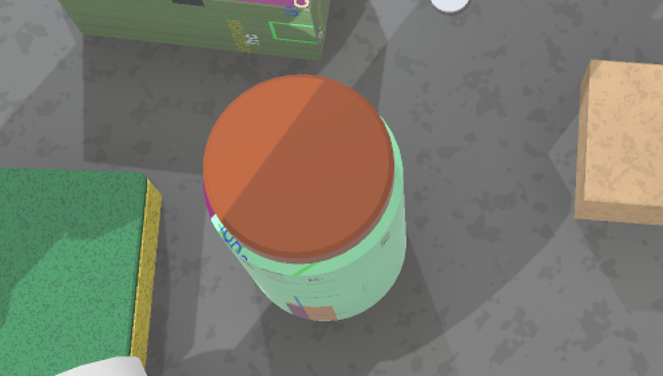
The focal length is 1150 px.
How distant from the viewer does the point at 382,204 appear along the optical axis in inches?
17.10

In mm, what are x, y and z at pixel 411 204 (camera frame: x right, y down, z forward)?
(40, 8, 582)

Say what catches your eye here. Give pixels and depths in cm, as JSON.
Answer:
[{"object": "jar", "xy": [309, 194], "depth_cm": 43.6}, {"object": "box", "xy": [635, 143], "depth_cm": 54.2}, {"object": "sponge", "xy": [62, 276], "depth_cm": 54.6}]

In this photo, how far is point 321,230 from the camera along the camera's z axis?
1.417ft

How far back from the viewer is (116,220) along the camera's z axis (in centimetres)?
55.1

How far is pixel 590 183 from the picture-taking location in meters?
0.539

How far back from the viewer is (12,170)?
561 millimetres

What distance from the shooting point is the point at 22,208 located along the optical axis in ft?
1.824

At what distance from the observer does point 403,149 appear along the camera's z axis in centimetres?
58.9

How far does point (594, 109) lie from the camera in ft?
1.797
